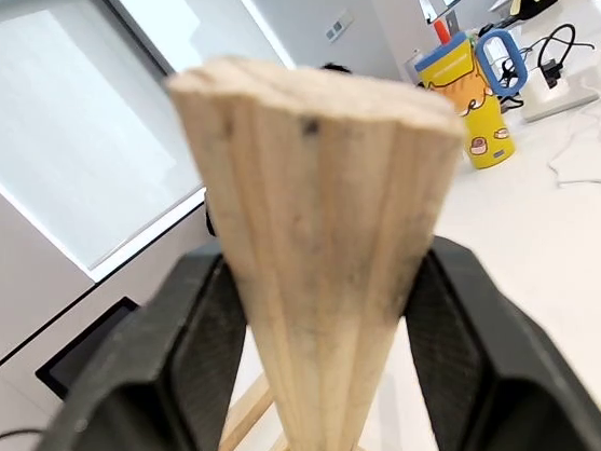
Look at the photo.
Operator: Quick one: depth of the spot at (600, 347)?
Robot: 22.0 cm
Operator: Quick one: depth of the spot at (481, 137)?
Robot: 51.8 cm
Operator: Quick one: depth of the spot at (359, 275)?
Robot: 6.9 cm
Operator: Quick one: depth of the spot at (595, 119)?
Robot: 45.6 cm
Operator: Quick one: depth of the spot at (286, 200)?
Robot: 6.2 cm
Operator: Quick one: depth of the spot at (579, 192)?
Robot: 35.7 cm
